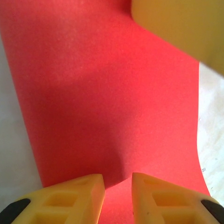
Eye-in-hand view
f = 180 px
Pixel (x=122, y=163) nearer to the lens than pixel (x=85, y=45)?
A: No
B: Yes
A

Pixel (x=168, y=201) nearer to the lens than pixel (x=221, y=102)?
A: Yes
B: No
A

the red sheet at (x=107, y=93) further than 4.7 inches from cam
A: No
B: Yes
A

